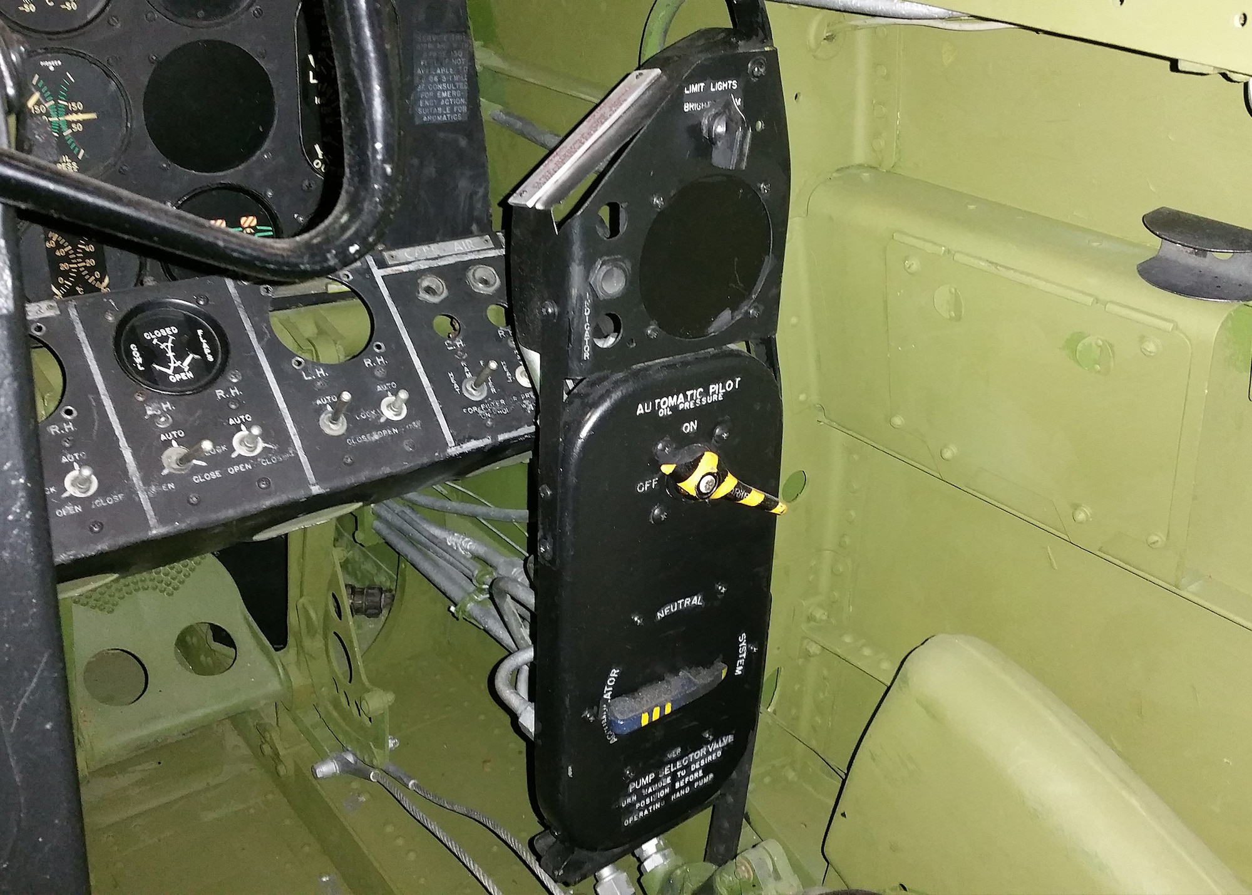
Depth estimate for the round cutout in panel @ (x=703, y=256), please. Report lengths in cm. 71.7cm
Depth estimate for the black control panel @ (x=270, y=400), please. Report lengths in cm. 77.6cm
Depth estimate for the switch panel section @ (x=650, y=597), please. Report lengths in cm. 74.9cm
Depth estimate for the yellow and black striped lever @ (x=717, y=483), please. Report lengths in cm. 73.3cm
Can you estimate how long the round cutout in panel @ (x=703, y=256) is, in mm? 79mm
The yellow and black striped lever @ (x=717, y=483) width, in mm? 20mm
